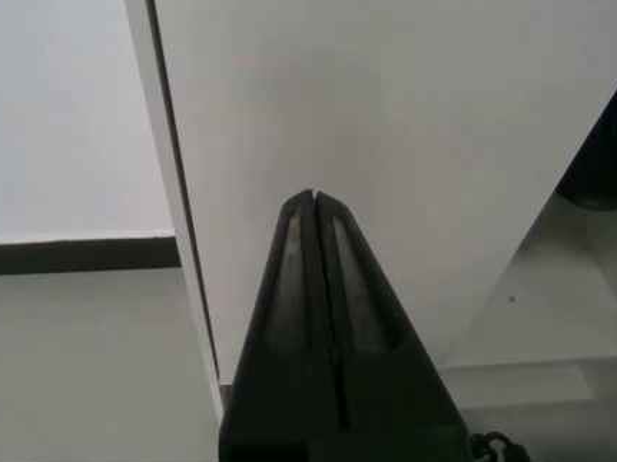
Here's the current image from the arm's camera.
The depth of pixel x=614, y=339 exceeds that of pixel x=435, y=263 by 0.200 metres.
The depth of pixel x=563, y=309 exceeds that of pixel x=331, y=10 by 0.372 metres.
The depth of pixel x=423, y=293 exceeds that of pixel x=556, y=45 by 0.150 metres.
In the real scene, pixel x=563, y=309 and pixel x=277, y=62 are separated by 0.502 metres, point to point.
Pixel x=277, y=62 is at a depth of 0.205 metres.
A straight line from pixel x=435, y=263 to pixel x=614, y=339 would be 0.333 metres long.
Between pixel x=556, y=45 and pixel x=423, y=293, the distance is 0.203 metres.
